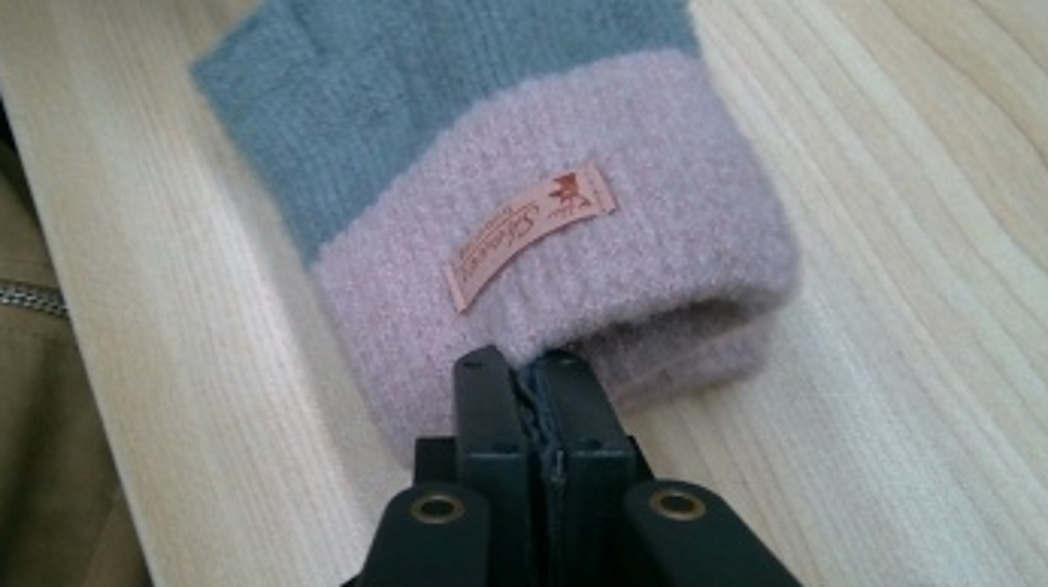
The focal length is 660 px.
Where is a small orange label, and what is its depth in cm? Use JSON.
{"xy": [531, 231], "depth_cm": 10.6}
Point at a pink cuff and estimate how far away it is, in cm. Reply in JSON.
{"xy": [607, 249], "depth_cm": 9.6}
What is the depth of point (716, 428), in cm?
14.6
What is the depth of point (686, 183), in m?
0.098
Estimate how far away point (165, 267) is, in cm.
17.0
